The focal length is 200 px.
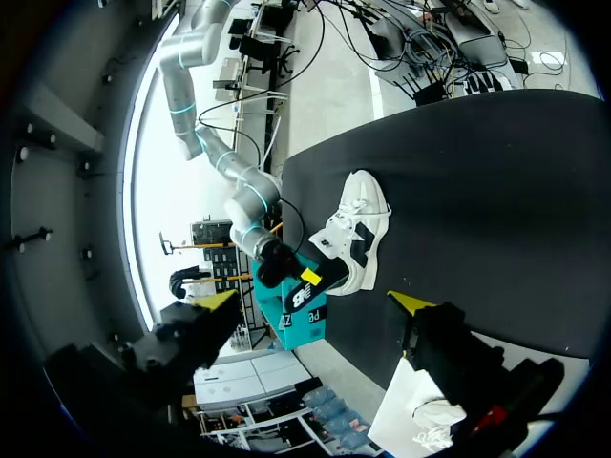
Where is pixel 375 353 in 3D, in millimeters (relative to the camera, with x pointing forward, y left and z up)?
(440, -177, -348)

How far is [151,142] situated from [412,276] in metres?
3.677

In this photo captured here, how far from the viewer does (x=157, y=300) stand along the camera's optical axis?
8.291 feet

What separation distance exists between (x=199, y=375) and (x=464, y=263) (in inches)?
146.29

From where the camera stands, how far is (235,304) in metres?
0.094

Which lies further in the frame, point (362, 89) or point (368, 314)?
point (362, 89)

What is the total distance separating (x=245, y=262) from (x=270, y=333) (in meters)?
1.481

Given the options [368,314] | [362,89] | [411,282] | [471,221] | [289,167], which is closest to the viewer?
[471,221]

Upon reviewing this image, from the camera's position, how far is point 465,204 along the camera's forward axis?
0.254 m

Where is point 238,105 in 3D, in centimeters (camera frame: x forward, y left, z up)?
(252.7, 109.0, 180.6)

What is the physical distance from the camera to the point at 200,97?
257.4 centimetres

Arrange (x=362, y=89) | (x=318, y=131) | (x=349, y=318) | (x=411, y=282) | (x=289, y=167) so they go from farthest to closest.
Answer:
(x=318, y=131) > (x=362, y=89) > (x=289, y=167) > (x=349, y=318) > (x=411, y=282)

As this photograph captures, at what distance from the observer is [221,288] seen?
9.137ft

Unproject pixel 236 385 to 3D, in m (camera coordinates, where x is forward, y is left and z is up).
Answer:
(2.174, 1.123, -2.446)

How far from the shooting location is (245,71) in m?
2.305

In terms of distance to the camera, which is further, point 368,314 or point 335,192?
point 335,192

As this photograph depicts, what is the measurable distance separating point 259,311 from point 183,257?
1.758 m

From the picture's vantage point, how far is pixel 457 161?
257mm

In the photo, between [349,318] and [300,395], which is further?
[300,395]

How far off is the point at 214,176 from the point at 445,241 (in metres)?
3.265

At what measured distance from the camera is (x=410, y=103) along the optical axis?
3.360ft

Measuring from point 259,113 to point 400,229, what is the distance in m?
3.594

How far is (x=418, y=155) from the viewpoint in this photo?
326 millimetres
